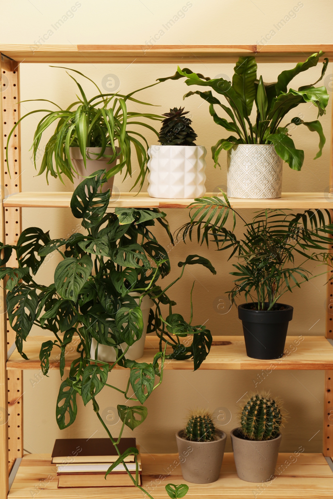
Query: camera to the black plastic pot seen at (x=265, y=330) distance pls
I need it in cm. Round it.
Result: It's roughly 164 centimetres from the lens.
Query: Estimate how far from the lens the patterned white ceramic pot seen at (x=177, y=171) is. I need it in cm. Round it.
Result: It's about 159 centimetres away.
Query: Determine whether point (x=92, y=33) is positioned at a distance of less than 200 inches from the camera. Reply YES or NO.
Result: YES
